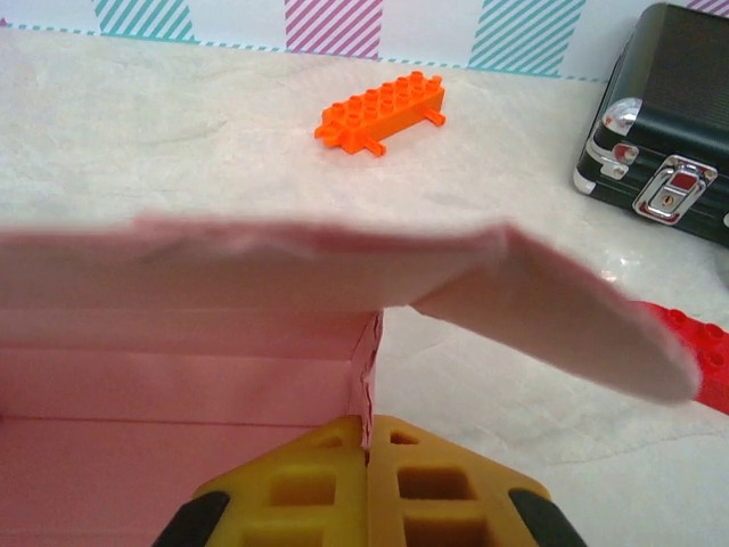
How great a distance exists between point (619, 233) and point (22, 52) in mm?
476

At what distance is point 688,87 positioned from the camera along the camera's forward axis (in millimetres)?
268

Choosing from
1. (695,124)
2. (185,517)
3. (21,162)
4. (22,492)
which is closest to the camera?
(185,517)

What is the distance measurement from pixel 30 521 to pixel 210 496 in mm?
144

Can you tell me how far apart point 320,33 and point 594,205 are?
0.929 feet

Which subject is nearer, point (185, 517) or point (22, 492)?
point (185, 517)

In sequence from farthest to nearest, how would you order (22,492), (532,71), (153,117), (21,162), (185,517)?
1. (532,71)
2. (153,117)
3. (21,162)
4. (22,492)
5. (185,517)

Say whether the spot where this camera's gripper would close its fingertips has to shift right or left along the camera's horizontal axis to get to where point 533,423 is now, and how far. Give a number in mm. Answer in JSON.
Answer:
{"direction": "right", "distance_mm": 75}

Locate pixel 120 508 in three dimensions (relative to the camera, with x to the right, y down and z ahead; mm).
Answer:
(-86, 84, 160)

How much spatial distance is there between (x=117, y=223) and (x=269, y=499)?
0.763 ft

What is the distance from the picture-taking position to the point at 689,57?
0.295 meters

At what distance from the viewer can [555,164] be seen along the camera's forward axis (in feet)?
1.054

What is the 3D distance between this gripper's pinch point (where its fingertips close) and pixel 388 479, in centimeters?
2.7

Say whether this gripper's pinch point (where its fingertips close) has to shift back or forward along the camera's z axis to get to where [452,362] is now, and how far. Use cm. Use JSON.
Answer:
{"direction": "forward", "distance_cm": 12.0}

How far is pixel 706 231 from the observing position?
27.1 cm

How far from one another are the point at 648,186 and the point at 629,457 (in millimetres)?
161

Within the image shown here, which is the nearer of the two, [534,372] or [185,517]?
[185,517]

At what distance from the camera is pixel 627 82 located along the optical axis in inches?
10.74

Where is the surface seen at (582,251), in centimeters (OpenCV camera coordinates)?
(13.4, -1.4, 26.7)

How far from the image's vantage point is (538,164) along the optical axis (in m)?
0.320

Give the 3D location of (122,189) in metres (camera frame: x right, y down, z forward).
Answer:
(-0.144, -0.052, 0.271)

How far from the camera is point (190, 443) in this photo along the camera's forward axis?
0.173 metres

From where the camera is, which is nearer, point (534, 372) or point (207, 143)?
point (534, 372)

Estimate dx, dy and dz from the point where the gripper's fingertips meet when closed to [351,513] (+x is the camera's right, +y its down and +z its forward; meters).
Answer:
(-0.003, -0.004, -0.035)

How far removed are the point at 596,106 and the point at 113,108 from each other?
1.269 feet

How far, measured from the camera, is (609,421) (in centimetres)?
19.9

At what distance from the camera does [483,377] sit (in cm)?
20.8
